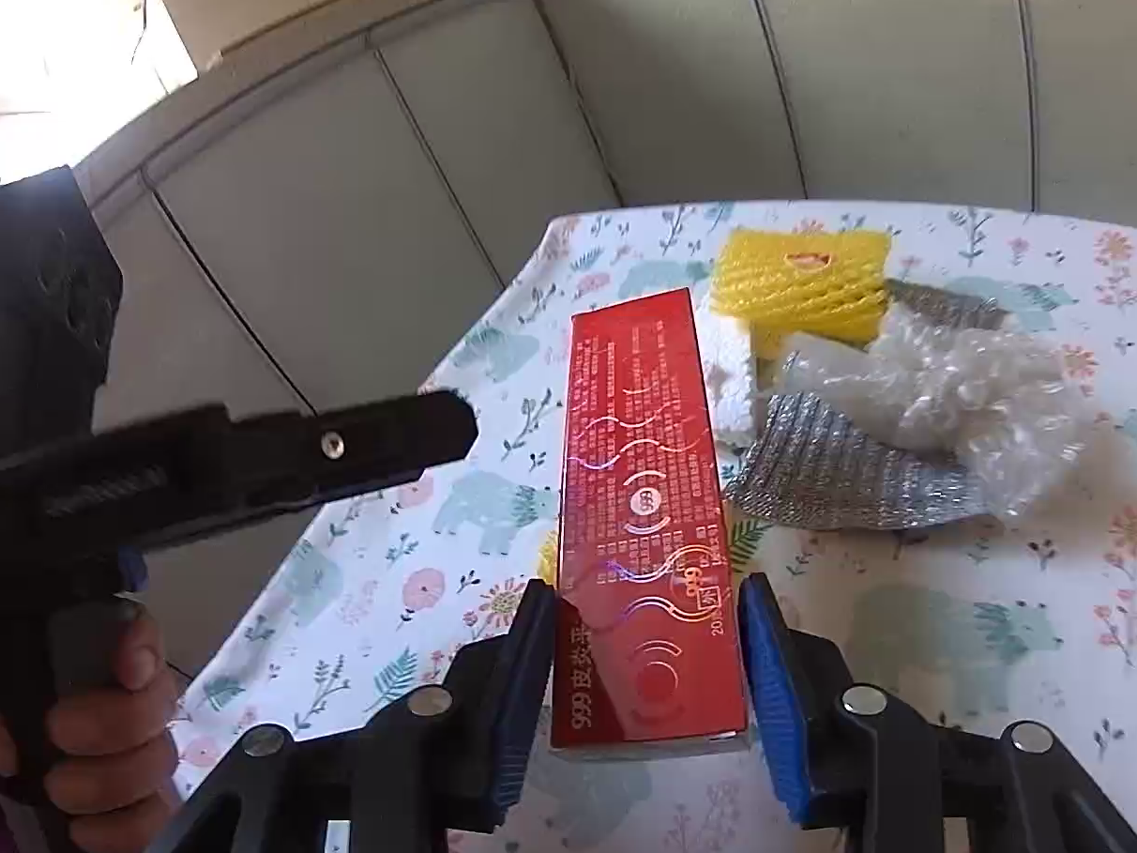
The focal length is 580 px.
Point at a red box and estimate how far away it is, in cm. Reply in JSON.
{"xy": [645, 644], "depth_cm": 11.0}
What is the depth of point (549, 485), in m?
0.242
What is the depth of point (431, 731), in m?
0.070
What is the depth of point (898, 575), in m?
0.166
